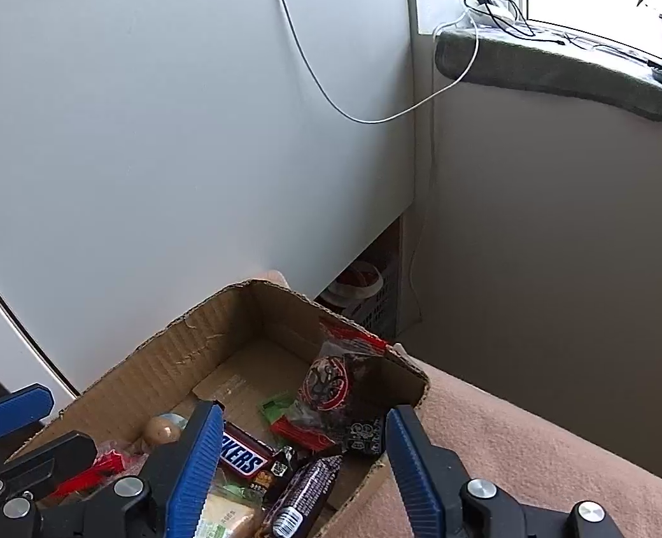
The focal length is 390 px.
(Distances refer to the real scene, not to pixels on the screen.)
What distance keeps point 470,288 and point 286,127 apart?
510 mm

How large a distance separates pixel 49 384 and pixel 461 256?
68.1 cm

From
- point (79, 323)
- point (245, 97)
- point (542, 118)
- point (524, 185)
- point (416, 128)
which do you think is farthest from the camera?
point (416, 128)

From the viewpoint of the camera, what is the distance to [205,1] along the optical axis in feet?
0.854

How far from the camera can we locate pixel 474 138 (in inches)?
22.74

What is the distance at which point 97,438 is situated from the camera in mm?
223

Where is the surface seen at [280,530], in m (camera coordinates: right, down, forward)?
(-0.022, 0.124, 0.155)

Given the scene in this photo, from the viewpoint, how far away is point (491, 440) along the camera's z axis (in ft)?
0.768

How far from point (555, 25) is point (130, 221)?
1306 mm

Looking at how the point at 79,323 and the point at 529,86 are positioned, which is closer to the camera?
the point at 79,323

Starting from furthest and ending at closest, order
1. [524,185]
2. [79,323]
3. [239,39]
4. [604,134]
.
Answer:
1. [524,185]
2. [604,134]
3. [239,39]
4. [79,323]

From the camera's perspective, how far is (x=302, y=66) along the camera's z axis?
0.379 m

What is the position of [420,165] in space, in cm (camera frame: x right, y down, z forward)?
(16.0, -18.7, 67.3)

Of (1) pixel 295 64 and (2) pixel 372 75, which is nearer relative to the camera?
(1) pixel 295 64

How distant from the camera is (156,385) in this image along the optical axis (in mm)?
257

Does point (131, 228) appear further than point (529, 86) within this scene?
No

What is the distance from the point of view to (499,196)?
602 millimetres

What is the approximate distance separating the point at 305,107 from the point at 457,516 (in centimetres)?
41.4

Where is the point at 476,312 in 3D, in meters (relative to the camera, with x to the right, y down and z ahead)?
(0.300, 0.084, 0.765)

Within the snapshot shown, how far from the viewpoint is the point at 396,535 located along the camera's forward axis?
0.192m

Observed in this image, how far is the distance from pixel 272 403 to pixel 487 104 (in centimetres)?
52.3

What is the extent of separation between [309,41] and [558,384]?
765 millimetres

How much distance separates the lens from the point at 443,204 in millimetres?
685
